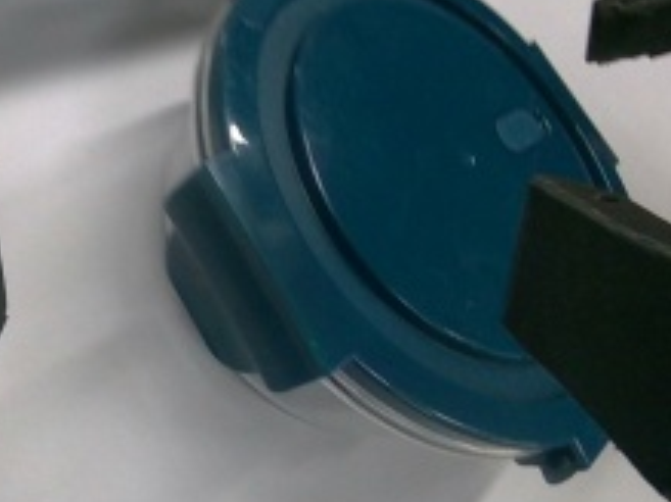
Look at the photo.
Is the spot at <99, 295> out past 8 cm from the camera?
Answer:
yes
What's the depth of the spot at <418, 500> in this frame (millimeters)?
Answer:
approx. 222 mm
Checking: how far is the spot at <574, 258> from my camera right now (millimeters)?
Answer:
approx. 96 mm
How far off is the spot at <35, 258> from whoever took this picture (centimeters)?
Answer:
approx. 17.2 cm
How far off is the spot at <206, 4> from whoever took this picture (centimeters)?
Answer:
approx. 25.1 cm
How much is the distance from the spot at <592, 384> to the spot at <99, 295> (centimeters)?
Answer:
approx. 13.1 cm
